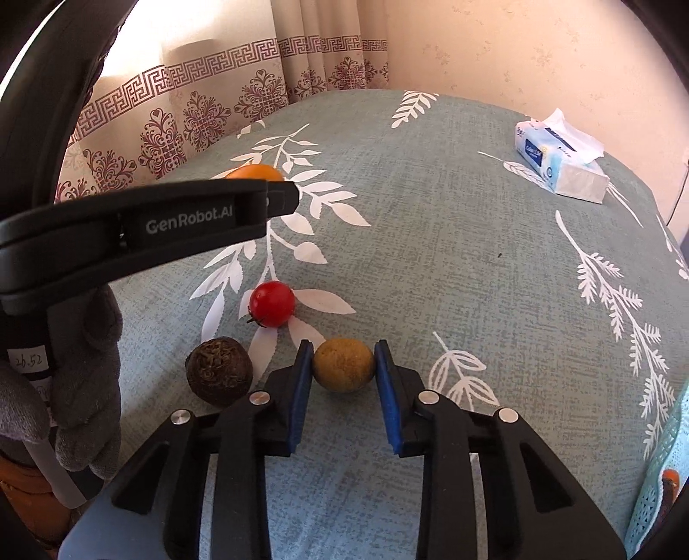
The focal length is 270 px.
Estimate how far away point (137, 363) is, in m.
0.139
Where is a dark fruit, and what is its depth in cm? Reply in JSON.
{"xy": [218, 366], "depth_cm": 11.9}
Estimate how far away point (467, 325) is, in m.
0.141
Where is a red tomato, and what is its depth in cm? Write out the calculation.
Position in the image: (271, 302)
Endpoints: (272, 280), (272, 327)
Size in the image = 327 - 280 = 47 px
True size: about 2.7 cm
Depth = focal length * true size / size in the image = 270 * 2.7 / 47 = 15.5 cm
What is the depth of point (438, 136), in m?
0.301
